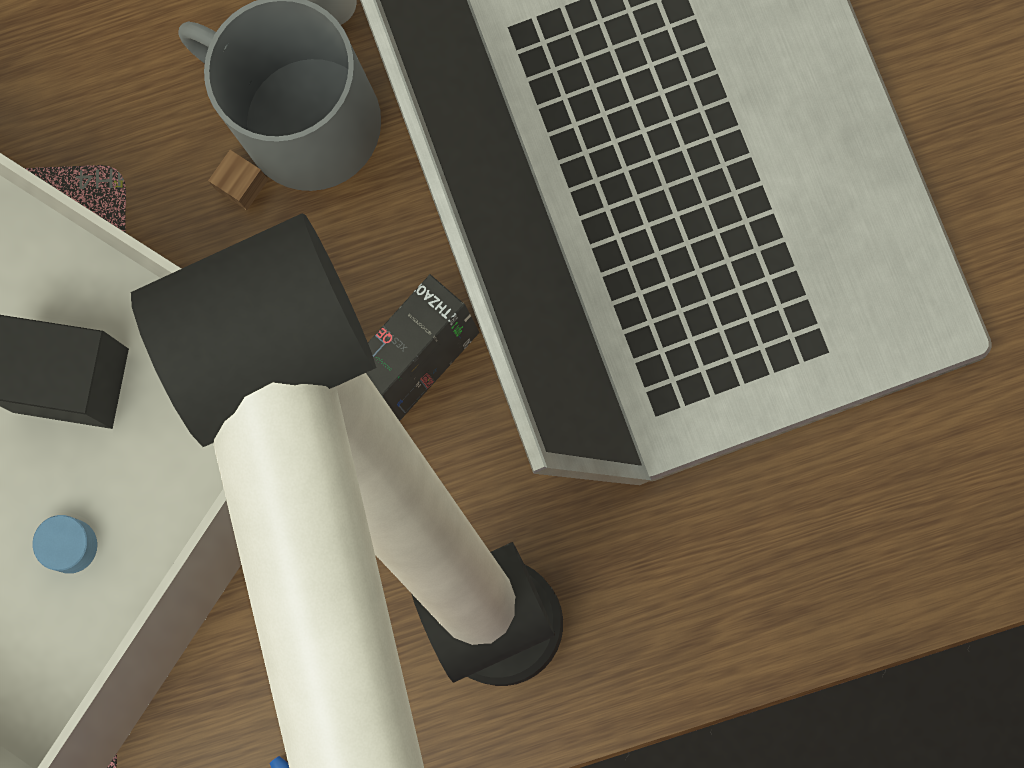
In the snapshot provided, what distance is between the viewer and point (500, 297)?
3.579ft

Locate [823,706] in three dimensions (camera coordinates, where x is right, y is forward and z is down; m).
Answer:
(0.319, 2.119, 0.330)

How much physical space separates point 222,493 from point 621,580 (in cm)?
25.1

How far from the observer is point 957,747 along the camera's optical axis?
2101mm

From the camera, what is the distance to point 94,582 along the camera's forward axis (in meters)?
1.264

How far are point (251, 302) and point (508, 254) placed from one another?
503 mm

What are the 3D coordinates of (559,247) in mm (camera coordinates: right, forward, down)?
(29, 1257, -83)

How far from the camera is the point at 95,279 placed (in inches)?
51.07

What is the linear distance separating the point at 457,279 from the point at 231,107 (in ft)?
0.568

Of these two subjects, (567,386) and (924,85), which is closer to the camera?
(567,386)

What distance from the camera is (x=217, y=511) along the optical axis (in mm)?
1146

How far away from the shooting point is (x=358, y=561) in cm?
66.5

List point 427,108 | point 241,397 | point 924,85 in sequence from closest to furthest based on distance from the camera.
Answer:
point 241,397 → point 427,108 → point 924,85

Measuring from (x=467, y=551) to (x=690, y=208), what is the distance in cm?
38.4

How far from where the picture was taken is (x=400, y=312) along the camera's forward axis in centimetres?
119.3

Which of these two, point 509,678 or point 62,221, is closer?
point 509,678

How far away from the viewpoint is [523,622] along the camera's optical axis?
43.34 inches
